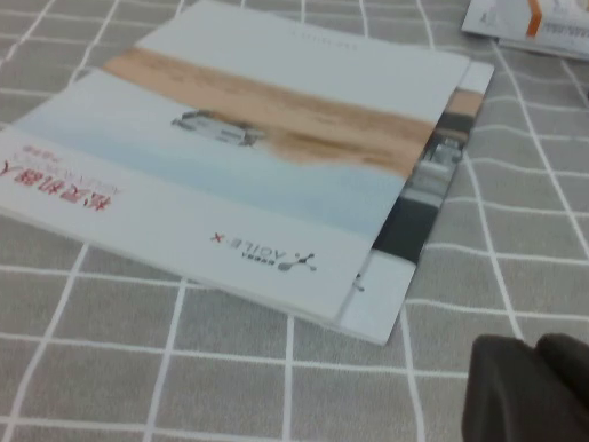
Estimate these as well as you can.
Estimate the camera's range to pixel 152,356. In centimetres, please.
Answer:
Approx. 27.7 cm
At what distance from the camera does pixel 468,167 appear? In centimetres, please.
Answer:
Approx. 40.7 cm
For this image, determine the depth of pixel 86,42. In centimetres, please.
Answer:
Approx. 50.3 cm
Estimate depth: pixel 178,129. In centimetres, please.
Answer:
Approx. 41.2 cm
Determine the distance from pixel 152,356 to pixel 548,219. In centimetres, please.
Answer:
Approx. 22.0 cm
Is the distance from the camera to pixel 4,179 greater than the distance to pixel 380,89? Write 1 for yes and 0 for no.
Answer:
0
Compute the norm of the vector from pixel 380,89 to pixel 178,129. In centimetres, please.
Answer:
Approx. 14.2 cm
